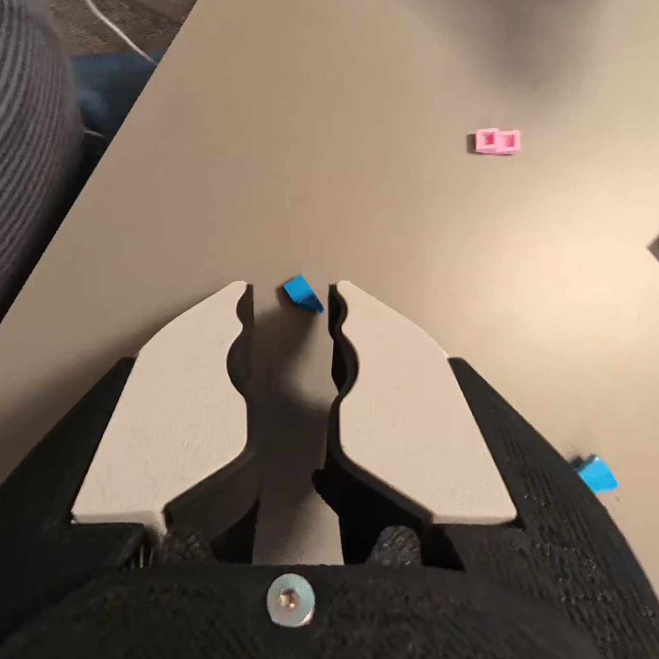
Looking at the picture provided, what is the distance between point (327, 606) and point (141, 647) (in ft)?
0.070

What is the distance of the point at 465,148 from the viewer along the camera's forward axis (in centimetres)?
16.6

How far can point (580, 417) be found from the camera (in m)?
0.165

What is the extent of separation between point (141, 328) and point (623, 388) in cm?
18.1

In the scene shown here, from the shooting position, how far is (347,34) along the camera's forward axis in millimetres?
162

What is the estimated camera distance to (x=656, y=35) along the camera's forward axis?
0.592ft

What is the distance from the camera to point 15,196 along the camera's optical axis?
146 mm

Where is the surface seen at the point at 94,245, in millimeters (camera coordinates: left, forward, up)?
(88, 144, 32)

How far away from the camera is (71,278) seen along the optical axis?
0.142 meters

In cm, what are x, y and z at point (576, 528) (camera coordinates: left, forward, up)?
(-3.6, 6.6, -2.9)

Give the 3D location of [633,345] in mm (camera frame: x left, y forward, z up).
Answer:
(-114, 170, -5)

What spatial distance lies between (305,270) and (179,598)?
0.118 metres

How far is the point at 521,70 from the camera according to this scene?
0.172 metres

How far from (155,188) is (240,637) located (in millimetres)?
145

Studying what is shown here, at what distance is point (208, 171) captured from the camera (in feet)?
0.497

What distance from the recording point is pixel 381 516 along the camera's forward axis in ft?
0.233

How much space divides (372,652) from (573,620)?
2.7 cm

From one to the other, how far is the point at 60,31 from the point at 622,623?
120.8 centimetres
